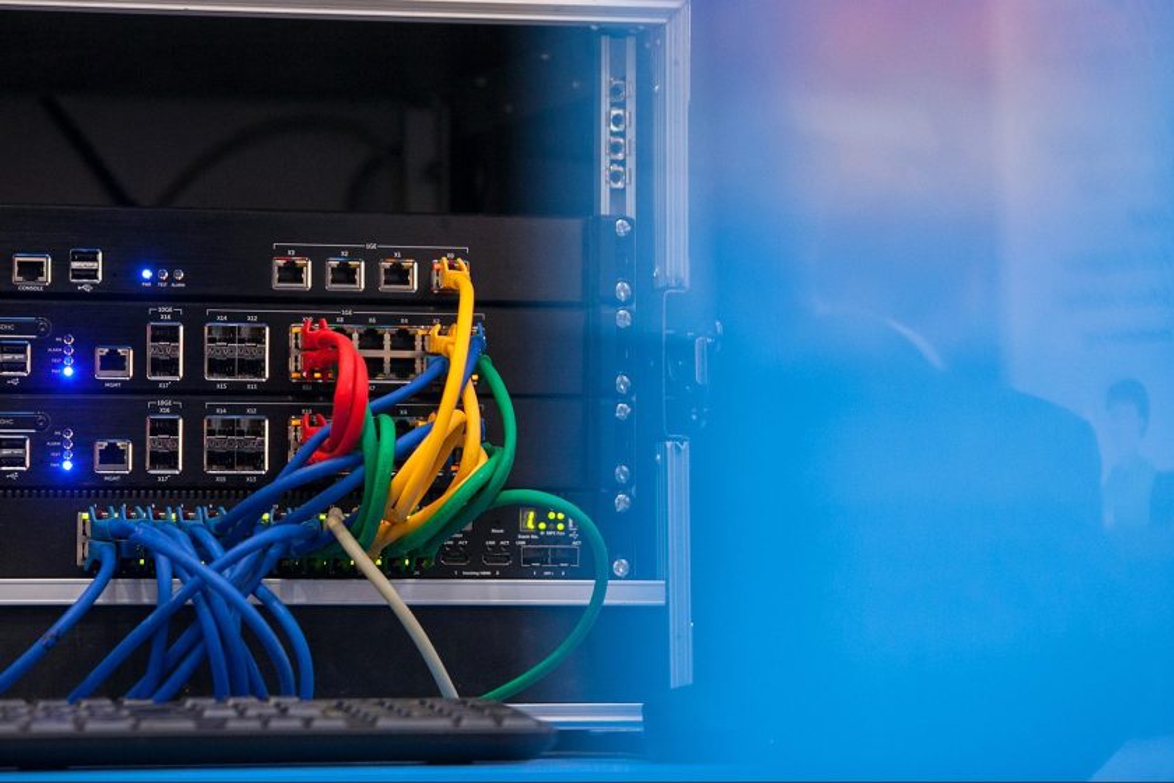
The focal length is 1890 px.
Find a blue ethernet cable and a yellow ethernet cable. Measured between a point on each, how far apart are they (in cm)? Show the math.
Blue ethernet cable: pixel (175, 607), depth ~ 84.8 cm
Yellow ethernet cable: pixel (461, 476), depth ~ 88.8 cm
Gap in the image plane ~ 13.8 cm
Depth gap = 88.8 - 84.8 = 4.0 cm
Straight-line distance = sqrt(gap in the image plane**2 + depth gap**2) = sqrt(13.8**2 + 4.0**2) = 14.4 cm
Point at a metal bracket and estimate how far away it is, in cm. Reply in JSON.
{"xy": [617, 126], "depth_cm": 97.5}
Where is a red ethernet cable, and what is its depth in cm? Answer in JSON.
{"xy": [344, 388], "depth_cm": 86.6}
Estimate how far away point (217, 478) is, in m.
0.928
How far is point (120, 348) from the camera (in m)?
0.932
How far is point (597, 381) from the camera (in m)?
0.958
